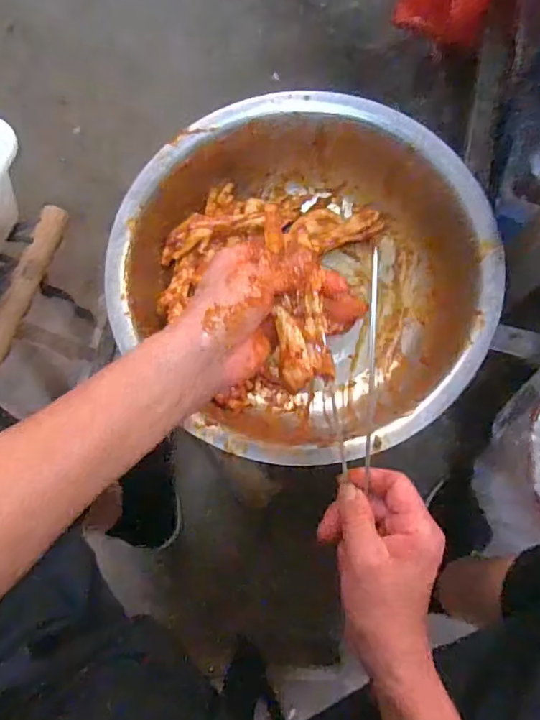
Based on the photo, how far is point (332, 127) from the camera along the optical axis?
20.94 inches

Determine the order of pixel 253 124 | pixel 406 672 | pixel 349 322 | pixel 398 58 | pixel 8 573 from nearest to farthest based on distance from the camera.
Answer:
pixel 8 573 → pixel 406 672 → pixel 349 322 → pixel 253 124 → pixel 398 58

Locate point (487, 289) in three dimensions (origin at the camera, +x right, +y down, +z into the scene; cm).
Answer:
(19.7, -6.4, 47.6)

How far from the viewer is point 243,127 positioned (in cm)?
52.9

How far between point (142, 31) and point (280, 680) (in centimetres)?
102.0

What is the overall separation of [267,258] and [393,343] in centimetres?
23.0

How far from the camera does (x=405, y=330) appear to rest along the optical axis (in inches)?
22.03

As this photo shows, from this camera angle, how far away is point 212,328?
329 millimetres

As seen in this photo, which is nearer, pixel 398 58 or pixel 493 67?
pixel 493 67

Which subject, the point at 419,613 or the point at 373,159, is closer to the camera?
the point at 419,613

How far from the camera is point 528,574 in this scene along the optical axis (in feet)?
1.501

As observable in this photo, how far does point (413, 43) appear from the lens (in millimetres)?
909

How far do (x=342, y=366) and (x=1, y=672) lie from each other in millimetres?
388

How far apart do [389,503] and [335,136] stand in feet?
1.220

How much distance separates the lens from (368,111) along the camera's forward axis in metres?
0.509

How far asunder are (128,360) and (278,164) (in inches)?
13.47

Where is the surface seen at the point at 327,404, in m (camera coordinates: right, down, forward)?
(0.059, 0.046, 0.543)

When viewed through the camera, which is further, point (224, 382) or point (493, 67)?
point (493, 67)

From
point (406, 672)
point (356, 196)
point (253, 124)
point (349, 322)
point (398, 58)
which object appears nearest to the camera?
point (406, 672)

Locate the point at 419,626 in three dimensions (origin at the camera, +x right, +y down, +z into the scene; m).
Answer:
(0.095, 0.169, 0.335)

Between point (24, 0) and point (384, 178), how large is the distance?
850 mm

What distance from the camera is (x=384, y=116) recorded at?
0.505 meters

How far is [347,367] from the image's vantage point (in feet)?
1.845
